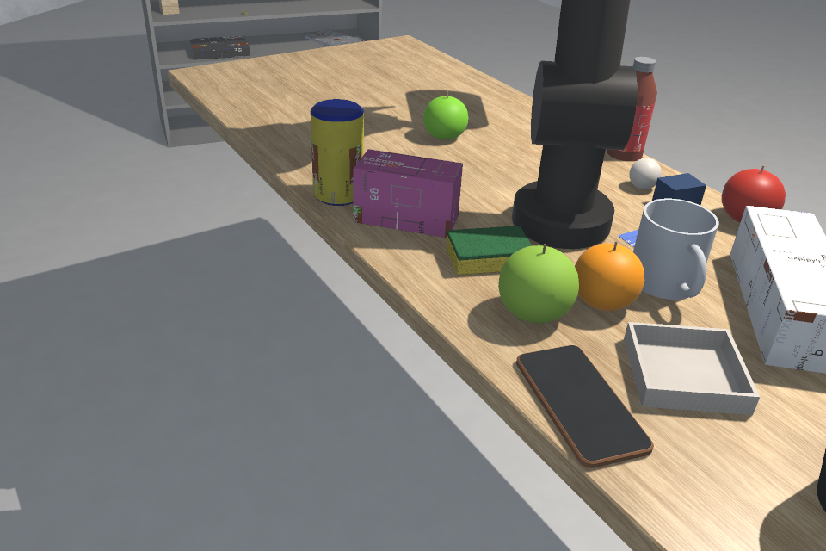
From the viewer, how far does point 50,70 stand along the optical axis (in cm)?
305.9

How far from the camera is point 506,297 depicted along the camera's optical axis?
29.61 inches

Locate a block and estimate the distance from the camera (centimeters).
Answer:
[680,188], 96.7 centimeters

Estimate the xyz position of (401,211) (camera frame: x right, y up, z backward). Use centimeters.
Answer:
(-1.4, 7.8, -90.5)

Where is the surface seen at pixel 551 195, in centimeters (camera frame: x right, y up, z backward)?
(16.7, 9.7, -89.4)

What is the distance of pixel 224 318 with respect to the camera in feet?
5.724

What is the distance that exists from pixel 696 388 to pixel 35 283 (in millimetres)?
1646

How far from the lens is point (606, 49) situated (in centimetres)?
80.3

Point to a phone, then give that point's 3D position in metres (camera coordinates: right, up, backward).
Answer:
(583, 406), at (0.152, -0.117, -0.664)

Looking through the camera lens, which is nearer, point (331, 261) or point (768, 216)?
point (768, 216)

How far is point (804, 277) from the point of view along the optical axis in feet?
2.440

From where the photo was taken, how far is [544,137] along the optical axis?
84.1cm

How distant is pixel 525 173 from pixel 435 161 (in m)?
0.202

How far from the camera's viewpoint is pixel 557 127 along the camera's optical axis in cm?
82.9

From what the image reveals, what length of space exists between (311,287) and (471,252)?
1078 mm

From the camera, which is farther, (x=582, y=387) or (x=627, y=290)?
(x=627, y=290)

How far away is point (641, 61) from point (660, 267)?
15.12 inches

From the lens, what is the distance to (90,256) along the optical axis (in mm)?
1939

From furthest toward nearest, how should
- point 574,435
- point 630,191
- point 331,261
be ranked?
point 331,261, point 630,191, point 574,435
